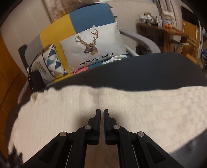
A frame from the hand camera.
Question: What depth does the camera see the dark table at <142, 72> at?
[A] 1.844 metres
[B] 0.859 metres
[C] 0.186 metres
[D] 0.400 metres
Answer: [C] 0.186 metres

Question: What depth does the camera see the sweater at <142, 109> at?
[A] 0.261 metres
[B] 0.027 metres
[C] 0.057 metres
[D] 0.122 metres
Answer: [D] 0.122 metres

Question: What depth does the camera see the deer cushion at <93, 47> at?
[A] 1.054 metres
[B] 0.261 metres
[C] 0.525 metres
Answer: [C] 0.525 metres

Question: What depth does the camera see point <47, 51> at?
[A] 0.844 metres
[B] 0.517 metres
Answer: [B] 0.517 metres

